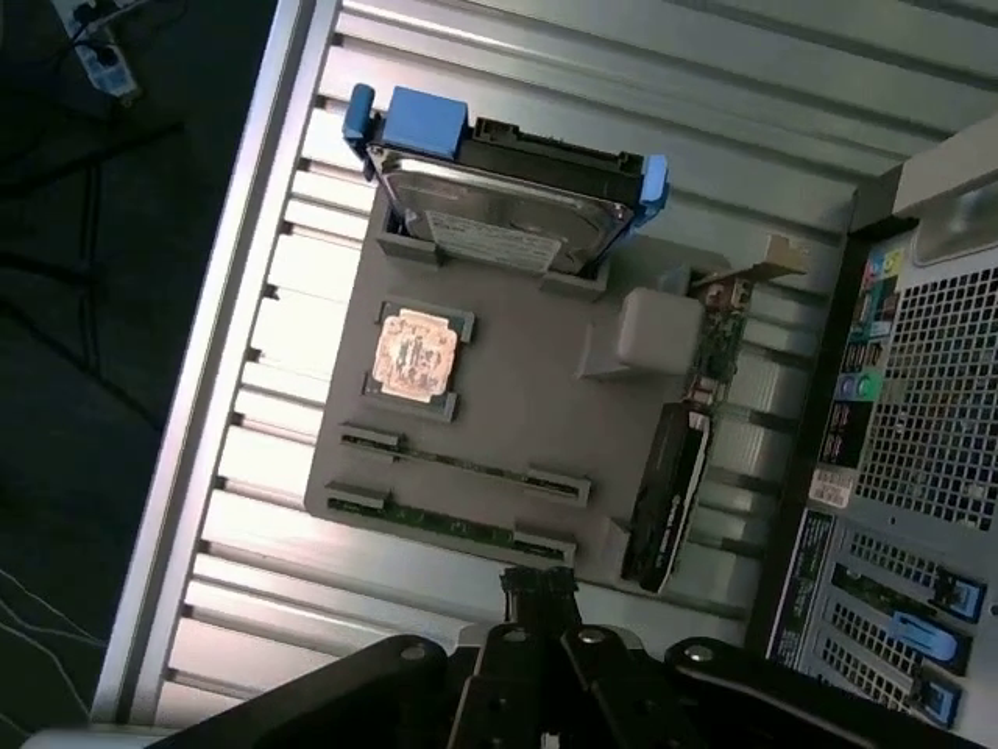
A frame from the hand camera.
(1) If you scatter-plot the objects' pixel coordinates on matplotlib's default y-up axes without inverting them, which of the hard drive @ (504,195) or the processor chip @ (417,342) is plotted lower?
[1] the hard drive
[2] the processor chip
Solution: 1
(2) Sorting items by how far they are from the camera, farthest first, does the processor chip @ (417,342) come after the hard drive?
[1] no
[2] yes
Solution: 1
(3) In a coordinate system for this image where y increases upward, would the processor chip @ (417,342) get a higher y value than the hard drive?
[1] yes
[2] no
Solution: 2
(4) Making a collage where they overlap and the real depth order is kept, which of the processor chip @ (417,342) or the hard drive goes in front?
[1] the processor chip
[2] the hard drive
Solution: 2
